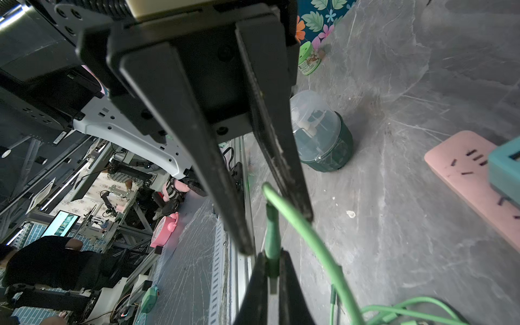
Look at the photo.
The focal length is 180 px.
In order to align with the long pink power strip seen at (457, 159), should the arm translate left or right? Right
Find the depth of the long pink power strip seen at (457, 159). ~17.0 centimetres
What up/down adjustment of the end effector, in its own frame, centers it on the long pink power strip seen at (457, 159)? Up 1.1 centimetres
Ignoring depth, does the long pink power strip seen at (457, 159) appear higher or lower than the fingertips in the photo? Higher
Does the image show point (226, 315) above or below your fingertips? Below
